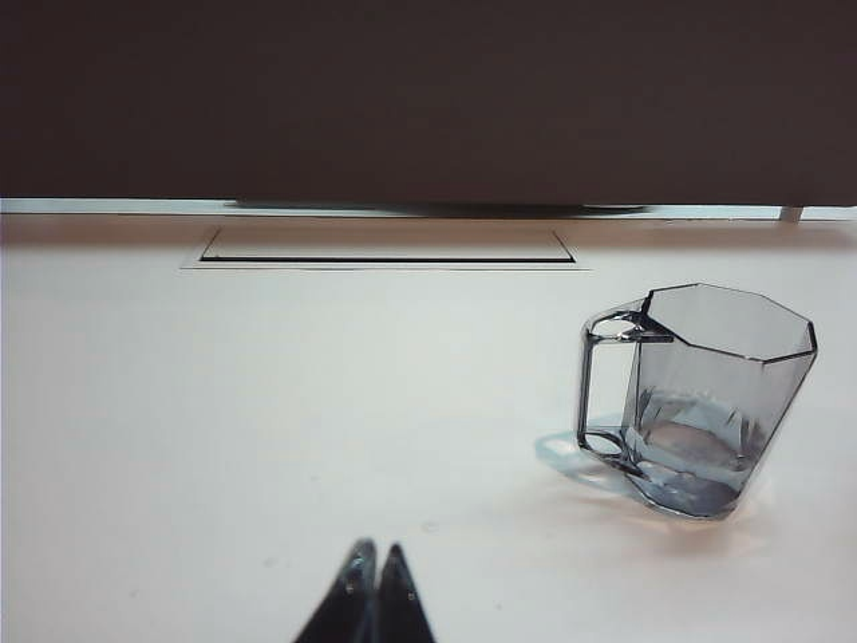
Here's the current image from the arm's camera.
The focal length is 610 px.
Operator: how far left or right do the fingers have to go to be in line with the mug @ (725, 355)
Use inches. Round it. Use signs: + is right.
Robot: 5
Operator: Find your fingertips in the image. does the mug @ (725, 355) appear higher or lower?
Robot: higher
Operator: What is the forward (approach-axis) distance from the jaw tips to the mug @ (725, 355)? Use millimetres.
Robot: 163
